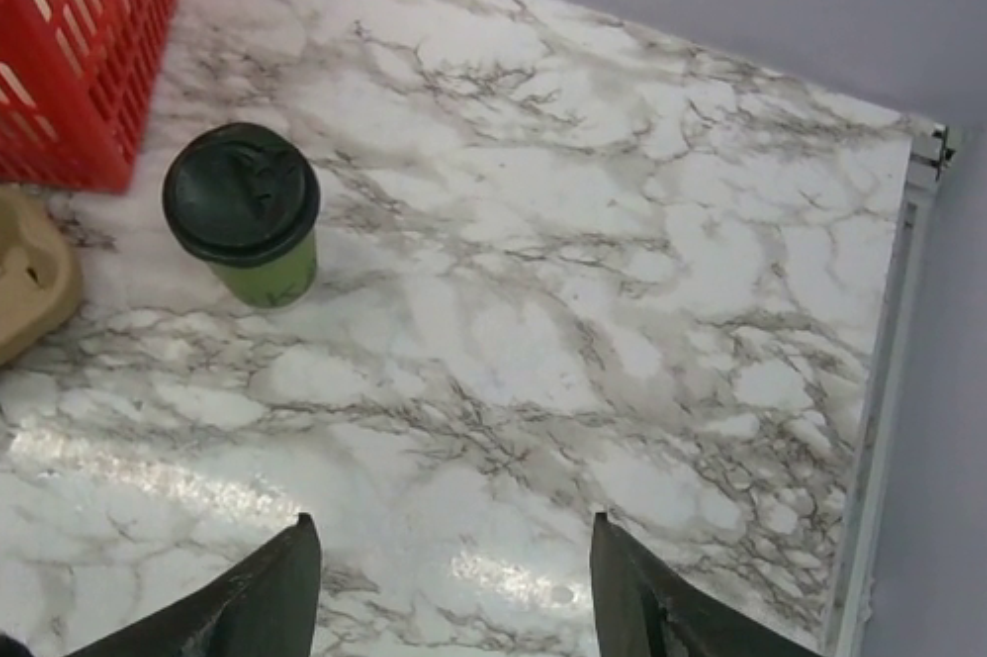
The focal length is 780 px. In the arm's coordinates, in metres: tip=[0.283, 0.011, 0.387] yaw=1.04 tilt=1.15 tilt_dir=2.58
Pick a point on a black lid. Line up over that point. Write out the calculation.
Black lid: pixel (240, 187)
Going straight down, the gripper lands at: (437, 623)
Offset right in the picture ≈ -0.117 m
Offset up in the picture ≈ 0.243 m
Picture right, in the arm's axes = (cos(yaw), sin(yaw)) = (cos(1.04), sin(1.04)) = (0.506, 0.862)
Picture up, in the arm's axes = (-sin(yaw), cos(yaw)) = (-0.862, 0.506)
Move = offset right · picture right + offset up · picture up = -0.117 · (0.506, 0.862) + 0.243 · (-0.862, 0.506) = (-0.269, 0.022) m
Goal = tip + move = (0.283, 0.011) + (-0.269, 0.022) = (0.014, 0.033) m
Distance to move = √((-0.269)² + 0.022²) = 0.270 m
Lined up before the move (within 0.02 m)? 0.270 ≥ 0.02, so no
